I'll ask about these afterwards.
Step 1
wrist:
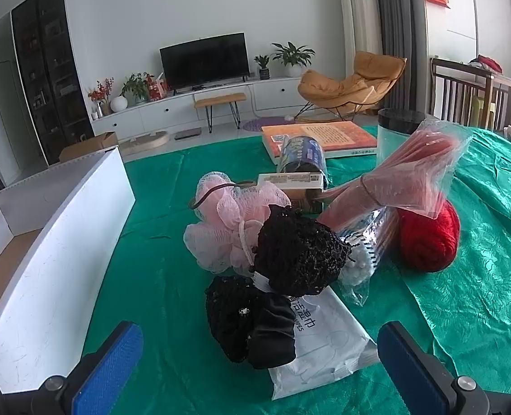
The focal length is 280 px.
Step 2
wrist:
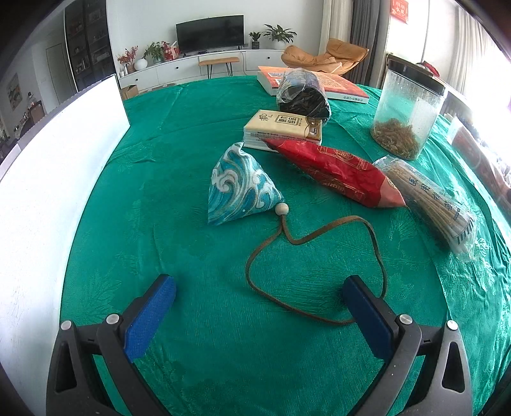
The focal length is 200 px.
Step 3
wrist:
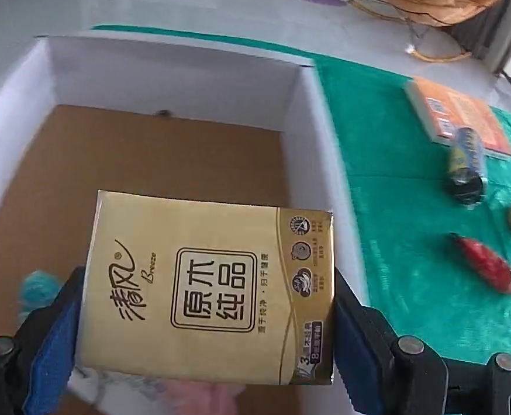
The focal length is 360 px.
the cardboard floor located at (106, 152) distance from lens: 364 mm
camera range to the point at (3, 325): 234 mm
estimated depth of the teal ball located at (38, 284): 249 mm
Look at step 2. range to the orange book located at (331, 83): 299 mm
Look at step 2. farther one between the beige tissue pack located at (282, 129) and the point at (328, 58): the point at (328, 58)
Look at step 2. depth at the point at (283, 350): 87 mm
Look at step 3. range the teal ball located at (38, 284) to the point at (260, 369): 234 mm
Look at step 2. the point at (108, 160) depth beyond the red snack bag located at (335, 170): 52 mm
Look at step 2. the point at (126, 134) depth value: 227 mm
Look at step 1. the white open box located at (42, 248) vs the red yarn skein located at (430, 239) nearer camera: the white open box
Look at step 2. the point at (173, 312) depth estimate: 98 mm
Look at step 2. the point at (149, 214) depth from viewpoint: 139 mm
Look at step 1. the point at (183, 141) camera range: 2476 mm
